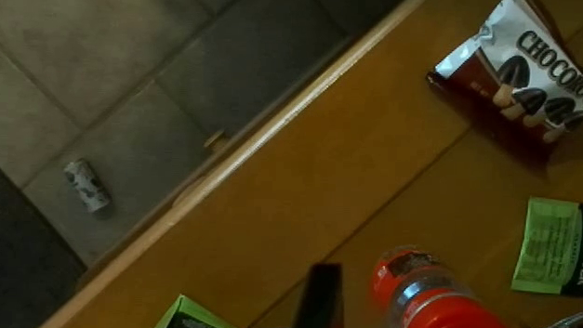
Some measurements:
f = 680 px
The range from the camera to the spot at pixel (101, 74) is 1322 millimeters.
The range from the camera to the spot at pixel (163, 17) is 1312 millimeters.
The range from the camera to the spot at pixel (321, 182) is 438 millimeters.
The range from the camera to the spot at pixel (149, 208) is 1352 millimeters.
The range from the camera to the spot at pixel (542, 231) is 446 millimeters.
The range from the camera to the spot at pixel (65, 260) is 1363 millimeters.
